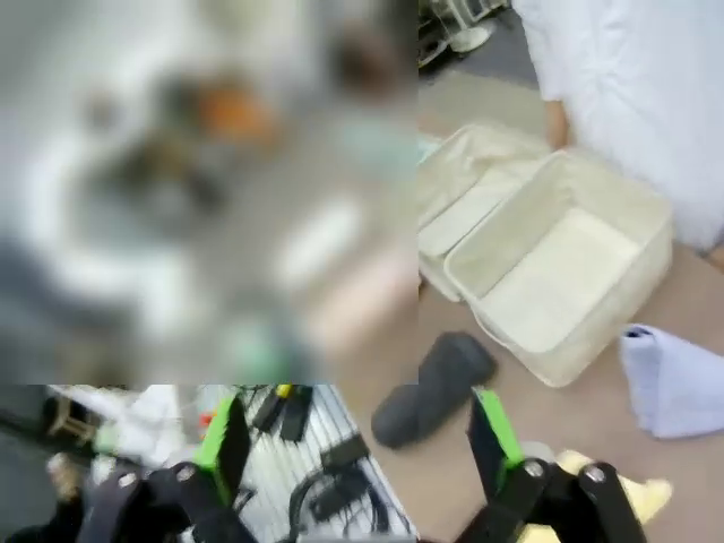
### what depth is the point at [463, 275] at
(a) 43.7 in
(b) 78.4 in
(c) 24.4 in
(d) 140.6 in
c

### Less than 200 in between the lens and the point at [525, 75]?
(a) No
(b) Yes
b

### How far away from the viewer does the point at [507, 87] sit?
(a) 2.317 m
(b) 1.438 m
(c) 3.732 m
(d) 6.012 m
a

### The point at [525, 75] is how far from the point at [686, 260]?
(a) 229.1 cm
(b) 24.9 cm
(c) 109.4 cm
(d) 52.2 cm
a

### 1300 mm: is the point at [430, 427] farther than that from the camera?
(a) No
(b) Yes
a

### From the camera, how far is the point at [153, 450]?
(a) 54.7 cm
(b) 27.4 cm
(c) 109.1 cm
c

